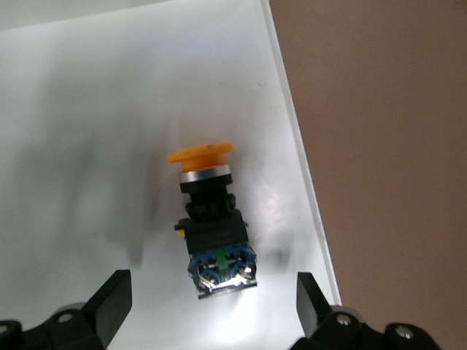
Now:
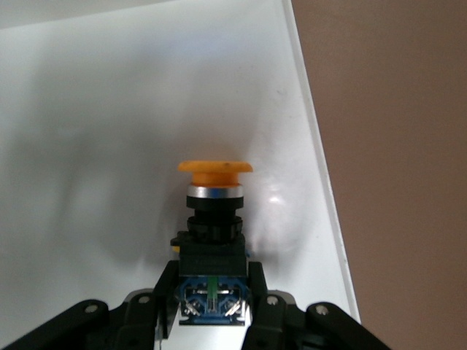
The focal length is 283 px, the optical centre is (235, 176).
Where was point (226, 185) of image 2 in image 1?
[213, 165]
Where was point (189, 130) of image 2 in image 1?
[178, 121]
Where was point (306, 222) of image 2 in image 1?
[287, 202]
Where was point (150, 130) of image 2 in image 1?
[142, 121]
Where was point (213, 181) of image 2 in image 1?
[200, 164]
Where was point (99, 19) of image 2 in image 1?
[94, 21]
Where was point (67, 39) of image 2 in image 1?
[64, 40]
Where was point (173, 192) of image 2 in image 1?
[164, 177]
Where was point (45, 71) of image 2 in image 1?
[45, 69]
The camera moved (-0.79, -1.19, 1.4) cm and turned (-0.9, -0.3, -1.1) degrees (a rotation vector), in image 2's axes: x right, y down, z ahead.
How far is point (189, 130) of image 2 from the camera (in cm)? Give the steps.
Same point in image 1: (178, 121)
Lens distortion: small
Without the rotation = (178, 121) rotated by (0.9, 0.3, 1.1) degrees = (180, 115)
Disparity in y = 115 - 130 = -15 px
Pixels from centre = 115 - 176 = -61 px
Depth = (focal length · move down - pixels from centre · move ahead) / disparity = (283 · (-1.19) - (-61) · 1.4) / (-15) = (-336.77 - (-85.4)) / (-15) = -251.37 / (-15) = 16.8 cm
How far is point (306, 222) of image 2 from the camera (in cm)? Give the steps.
Same point in image 1: (287, 202)
Lens distortion: small
Without the rotation = (287, 202) rotated by (0.9, 0.3, 1.1) degrees = (288, 199)
Disparity in y = 199 - 222 = -23 px
Pixels from centre = 199 - 176 = 23 px
Depth = (focal length · move down - pixels from centre · move ahead) / disparity = (283 · (-1.19) - 23 · 1.4) / (-23) = (-336.77 - 32.2) / (-23) = -368.97 / (-23) = 16.0 cm
